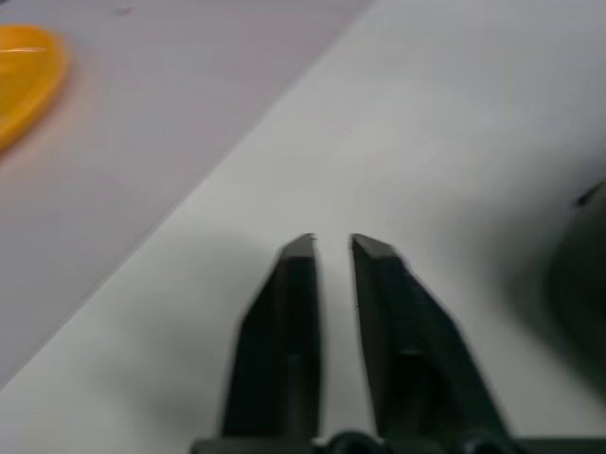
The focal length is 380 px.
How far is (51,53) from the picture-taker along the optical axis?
0.895 ft

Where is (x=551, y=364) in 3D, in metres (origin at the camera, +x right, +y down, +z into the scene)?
(0.073, 0.040, 0.109)

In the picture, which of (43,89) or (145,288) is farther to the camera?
(43,89)

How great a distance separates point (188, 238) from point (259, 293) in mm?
99

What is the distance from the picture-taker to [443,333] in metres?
0.07

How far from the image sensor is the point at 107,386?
132mm

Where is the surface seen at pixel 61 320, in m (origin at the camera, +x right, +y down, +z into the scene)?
(-0.099, 0.037, 0.154)

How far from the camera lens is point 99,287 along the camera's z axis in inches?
6.32

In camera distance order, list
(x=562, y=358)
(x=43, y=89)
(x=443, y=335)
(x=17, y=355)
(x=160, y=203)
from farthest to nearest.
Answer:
(x=43, y=89), (x=160, y=203), (x=17, y=355), (x=562, y=358), (x=443, y=335)

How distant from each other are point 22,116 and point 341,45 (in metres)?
0.21

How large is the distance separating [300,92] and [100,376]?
16.4 cm

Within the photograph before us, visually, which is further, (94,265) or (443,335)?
(94,265)

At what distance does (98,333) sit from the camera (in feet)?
0.48

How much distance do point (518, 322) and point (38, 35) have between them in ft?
1.20

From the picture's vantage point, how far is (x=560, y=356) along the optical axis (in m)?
0.11

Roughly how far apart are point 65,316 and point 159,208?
0.06 meters

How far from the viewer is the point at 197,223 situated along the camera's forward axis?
0.17 m

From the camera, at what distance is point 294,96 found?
0.673 feet

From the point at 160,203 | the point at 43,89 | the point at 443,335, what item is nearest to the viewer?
the point at 443,335

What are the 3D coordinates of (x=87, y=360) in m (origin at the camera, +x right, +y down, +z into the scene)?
(-0.080, 0.049, 0.140)

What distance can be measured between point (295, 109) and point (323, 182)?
0.188 ft

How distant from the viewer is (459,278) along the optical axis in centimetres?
12.7
